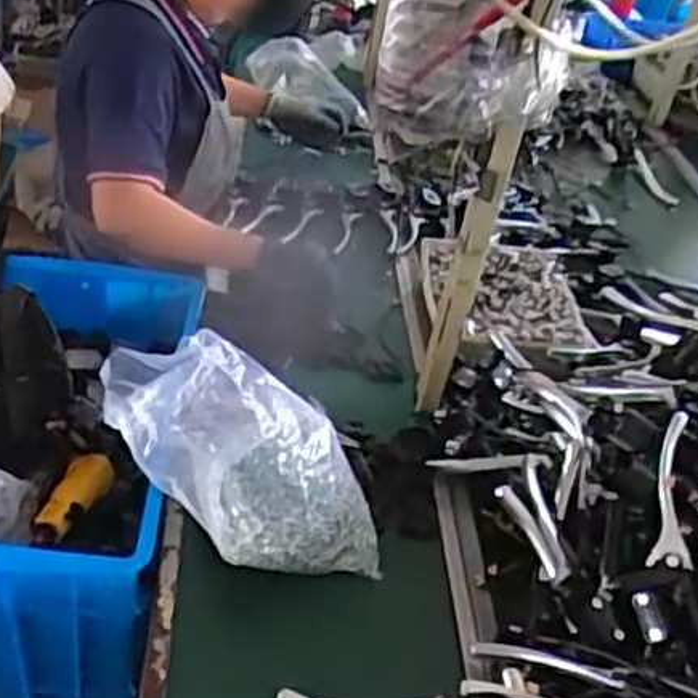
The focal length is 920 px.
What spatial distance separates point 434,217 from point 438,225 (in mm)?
18

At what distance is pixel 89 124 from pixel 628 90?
1.591m

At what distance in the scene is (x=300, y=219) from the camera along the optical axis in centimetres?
158.9

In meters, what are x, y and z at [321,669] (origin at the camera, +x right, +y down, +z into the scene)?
(-0.025, 0.287, 0.824)

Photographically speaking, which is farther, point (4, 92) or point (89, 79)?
point (4, 92)

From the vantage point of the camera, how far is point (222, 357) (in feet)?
2.807

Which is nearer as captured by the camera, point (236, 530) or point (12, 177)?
point (236, 530)

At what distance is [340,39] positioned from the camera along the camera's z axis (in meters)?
2.284

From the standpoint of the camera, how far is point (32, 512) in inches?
40.00

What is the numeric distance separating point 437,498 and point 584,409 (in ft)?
0.616

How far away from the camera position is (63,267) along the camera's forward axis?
1286 millimetres

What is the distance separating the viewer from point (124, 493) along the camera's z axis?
3.687ft

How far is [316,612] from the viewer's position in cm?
88.0

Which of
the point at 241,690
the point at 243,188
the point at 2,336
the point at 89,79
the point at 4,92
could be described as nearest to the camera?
the point at 241,690

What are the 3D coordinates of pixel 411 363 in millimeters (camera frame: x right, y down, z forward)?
(80, 19, 1220)

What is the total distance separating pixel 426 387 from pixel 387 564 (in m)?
0.243

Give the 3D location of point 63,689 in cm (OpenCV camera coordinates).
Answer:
(-30.5, 36.4, 95.7)

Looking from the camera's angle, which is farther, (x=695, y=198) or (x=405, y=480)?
(x=695, y=198)

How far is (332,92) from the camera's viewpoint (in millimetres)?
2049

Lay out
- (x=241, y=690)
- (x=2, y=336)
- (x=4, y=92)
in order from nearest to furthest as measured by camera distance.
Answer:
(x=241, y=690), (x=2, y=336), (x=4, y=92)

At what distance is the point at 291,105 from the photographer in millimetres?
1873

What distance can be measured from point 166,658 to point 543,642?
33.7 cm

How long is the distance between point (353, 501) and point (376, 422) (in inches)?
9.19
